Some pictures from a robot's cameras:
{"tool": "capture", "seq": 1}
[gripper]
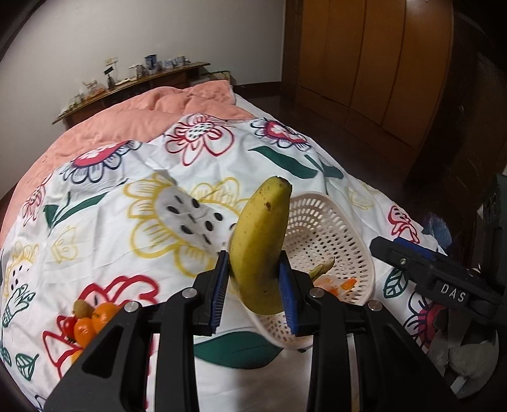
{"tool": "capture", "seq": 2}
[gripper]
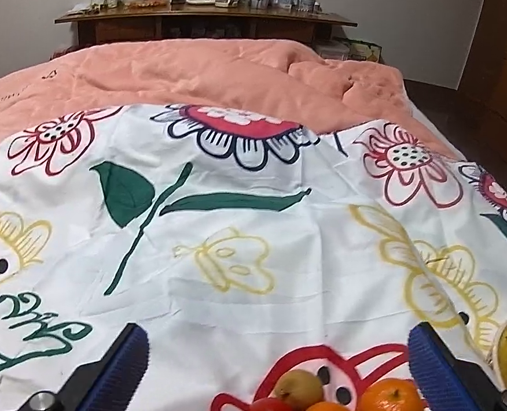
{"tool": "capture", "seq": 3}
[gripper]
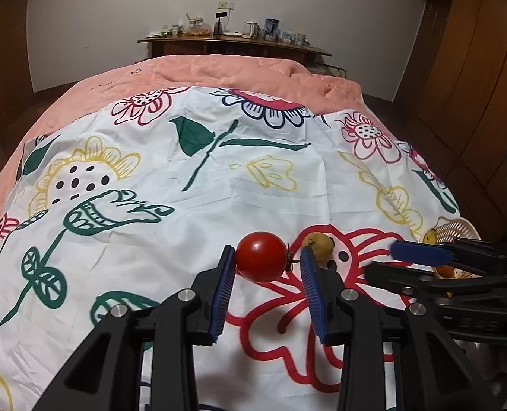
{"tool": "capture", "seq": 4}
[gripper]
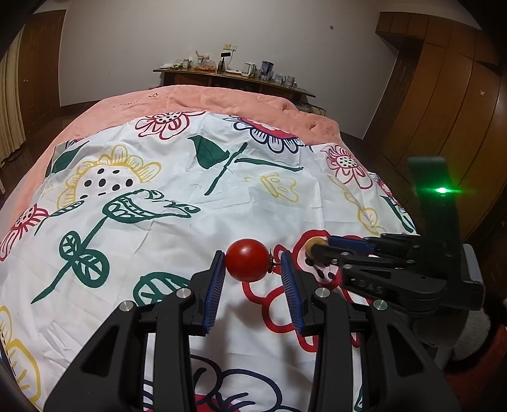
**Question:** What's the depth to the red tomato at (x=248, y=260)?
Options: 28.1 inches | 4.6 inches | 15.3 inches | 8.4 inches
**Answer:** 4.6 inches

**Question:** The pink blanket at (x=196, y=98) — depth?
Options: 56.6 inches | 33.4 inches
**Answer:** 33.4 inches

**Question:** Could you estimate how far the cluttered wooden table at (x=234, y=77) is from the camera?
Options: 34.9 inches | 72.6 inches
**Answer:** 72.6 inches

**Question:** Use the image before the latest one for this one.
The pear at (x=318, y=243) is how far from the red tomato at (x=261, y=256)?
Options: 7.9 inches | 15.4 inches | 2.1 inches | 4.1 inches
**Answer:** 4.1 inches

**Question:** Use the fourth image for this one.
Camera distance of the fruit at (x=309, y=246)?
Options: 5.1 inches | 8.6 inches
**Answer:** 8.6 inches

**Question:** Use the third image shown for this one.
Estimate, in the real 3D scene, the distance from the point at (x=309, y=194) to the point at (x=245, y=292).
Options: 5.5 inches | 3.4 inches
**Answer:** 5.5 inches

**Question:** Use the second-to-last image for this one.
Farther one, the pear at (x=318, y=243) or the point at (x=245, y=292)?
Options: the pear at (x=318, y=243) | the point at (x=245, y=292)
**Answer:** the pear at (x=318, y=243)

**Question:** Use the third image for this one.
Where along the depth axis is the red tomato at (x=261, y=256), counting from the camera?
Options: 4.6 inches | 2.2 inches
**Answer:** 4.6 inches

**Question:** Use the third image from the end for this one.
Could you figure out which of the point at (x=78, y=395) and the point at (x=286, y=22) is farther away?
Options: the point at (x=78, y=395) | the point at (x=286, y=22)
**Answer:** the point at (x=286, y=22)

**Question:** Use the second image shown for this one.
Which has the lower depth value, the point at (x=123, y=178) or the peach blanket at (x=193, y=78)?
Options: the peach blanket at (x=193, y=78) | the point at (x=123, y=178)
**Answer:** the point at (x=123, y=178)

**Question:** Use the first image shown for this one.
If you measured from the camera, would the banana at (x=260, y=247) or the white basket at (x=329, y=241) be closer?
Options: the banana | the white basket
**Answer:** the banana

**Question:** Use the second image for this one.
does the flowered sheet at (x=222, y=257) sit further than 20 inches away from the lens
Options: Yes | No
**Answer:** No

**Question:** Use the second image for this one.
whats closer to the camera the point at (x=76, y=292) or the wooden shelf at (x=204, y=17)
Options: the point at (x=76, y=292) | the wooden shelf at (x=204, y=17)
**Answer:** the point at (x=76, y=292)

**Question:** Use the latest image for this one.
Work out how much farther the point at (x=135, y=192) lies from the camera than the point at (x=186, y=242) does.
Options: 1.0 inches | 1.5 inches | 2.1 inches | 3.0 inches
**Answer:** 2.1 inches

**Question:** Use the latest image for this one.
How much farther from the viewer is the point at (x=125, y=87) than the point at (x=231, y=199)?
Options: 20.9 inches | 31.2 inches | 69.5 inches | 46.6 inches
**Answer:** 69.5 inches

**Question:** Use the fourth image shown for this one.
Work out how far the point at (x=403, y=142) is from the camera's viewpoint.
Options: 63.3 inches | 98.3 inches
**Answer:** 63.3 inches

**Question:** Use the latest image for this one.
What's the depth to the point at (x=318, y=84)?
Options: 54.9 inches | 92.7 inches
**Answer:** 92.7 inches

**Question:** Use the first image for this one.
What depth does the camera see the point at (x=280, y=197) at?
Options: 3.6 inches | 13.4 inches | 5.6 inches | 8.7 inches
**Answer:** 3.6 inches

